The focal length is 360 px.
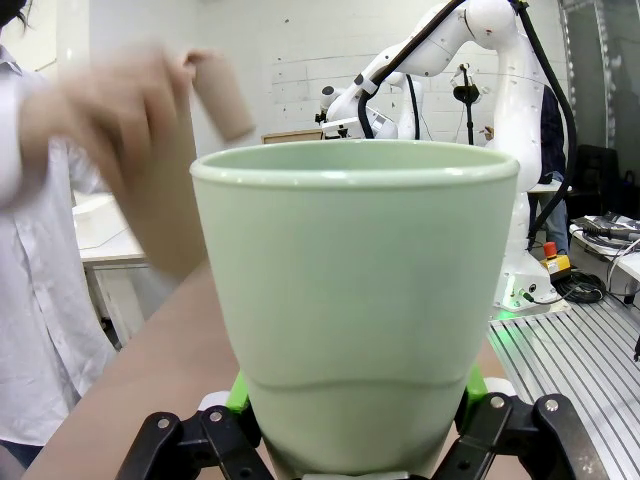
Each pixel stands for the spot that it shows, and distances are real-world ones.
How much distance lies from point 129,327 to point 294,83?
103.00 inches

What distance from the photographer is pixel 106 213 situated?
4.221ft

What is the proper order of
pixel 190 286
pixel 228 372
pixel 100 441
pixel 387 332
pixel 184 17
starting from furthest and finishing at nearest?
pixel 184 17 → pixel 190 286 → pixel 228 372 → pixel 100 441 → pixel 387 332

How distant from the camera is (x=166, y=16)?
2265mm

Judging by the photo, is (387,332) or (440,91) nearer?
(387,332)

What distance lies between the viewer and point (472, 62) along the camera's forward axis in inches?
113.98

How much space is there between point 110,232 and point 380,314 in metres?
1.513

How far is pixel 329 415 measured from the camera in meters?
0.080

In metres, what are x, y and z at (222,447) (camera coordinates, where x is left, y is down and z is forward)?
(0.026, 0.054, 0.085)

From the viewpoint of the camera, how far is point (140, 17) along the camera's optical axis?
190.7 centimetres

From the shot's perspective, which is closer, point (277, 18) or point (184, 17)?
point (184, 17)

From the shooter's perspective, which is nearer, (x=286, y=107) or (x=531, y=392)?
(x=531, y=392)

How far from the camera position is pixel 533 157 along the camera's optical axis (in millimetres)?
622

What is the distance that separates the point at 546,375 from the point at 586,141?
11.403ft

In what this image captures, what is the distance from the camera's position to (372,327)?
0.225 ft

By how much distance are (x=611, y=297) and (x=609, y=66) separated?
10.091 feet

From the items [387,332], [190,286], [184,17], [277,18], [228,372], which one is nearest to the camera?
[387,332]

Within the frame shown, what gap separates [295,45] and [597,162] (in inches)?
112.26

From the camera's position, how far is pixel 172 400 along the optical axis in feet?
1.423

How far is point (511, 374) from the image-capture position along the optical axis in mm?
591

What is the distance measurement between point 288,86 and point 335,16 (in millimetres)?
854

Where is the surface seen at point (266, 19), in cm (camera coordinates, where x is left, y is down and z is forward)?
(53.0, -221.3, 303.8)

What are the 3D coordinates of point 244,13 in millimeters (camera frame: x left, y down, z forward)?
(750, -2291, 3008)
